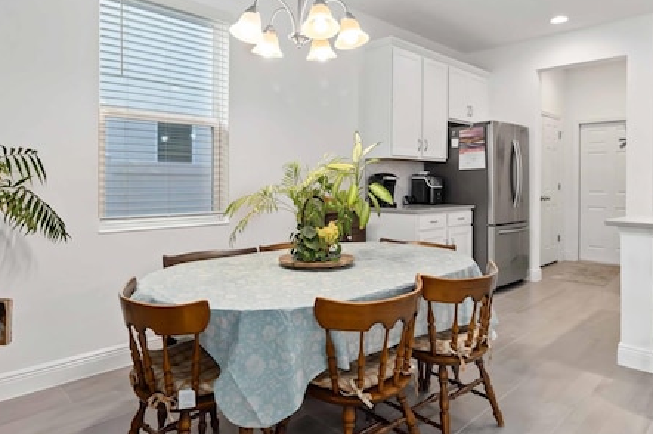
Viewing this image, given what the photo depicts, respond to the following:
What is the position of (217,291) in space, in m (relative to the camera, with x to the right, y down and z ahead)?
(-0.42, 0.28, 1.73)

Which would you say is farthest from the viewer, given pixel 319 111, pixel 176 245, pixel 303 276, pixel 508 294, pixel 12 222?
pixel 508 294

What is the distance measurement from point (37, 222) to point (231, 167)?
4.62 feet

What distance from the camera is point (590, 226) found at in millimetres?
6721

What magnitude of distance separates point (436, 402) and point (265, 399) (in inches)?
51.5

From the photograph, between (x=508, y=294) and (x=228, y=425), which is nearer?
(x=228, y=425)

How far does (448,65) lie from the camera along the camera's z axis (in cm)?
499

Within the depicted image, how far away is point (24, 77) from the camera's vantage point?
97.1 inches

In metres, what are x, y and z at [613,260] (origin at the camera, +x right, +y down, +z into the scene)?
(4.03, 0.60, 6.47)

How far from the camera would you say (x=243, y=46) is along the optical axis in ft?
11.3

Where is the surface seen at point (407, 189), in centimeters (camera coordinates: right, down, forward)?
(91, -32, 514)

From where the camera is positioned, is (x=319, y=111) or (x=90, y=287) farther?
(x=319, y=111)

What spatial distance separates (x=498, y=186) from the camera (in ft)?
16.0

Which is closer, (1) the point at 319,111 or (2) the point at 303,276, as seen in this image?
(2) the point at 303,276

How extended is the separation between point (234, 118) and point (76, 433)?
2232 mm

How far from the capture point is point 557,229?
265 inches

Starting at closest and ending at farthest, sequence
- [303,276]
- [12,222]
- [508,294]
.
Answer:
[303,276] → [12,222] → [508,294]

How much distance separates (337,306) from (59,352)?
2.10 meters

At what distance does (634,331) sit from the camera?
2.96m

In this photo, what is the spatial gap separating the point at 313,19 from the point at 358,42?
0.29m

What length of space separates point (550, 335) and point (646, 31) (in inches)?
129

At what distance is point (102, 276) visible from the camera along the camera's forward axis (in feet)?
9.37

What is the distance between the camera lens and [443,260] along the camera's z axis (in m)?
2.34
